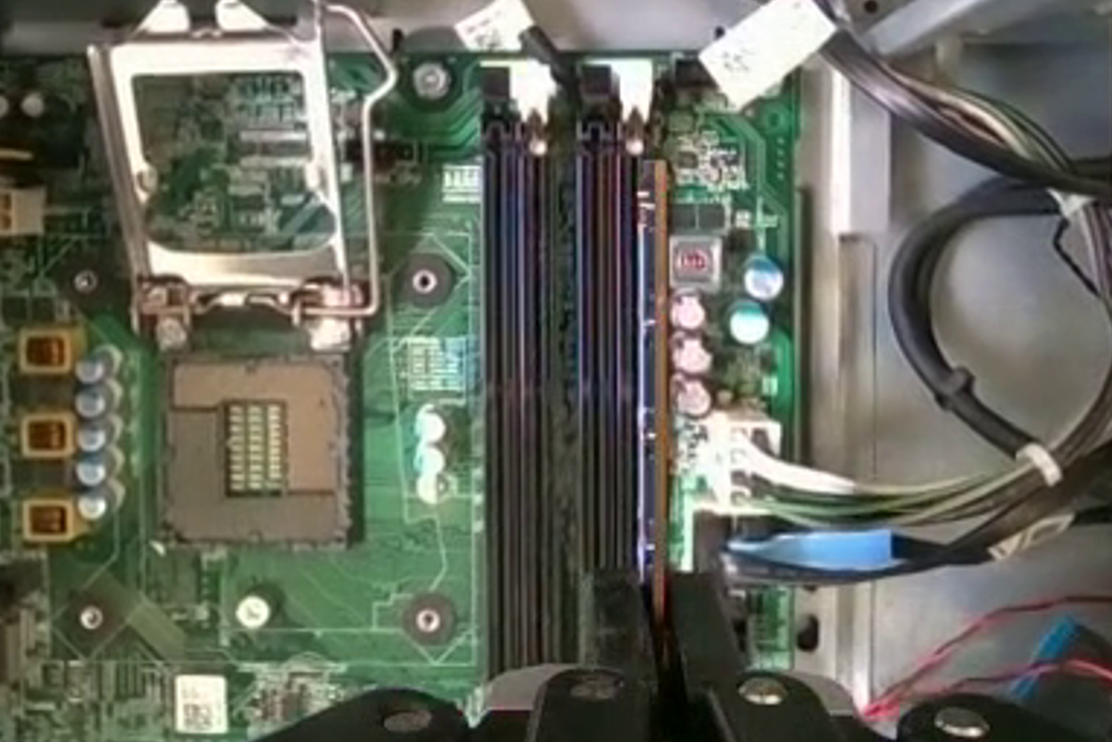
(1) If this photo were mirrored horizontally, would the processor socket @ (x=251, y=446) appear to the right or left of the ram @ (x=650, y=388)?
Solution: right
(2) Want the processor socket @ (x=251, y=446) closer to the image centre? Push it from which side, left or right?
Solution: left
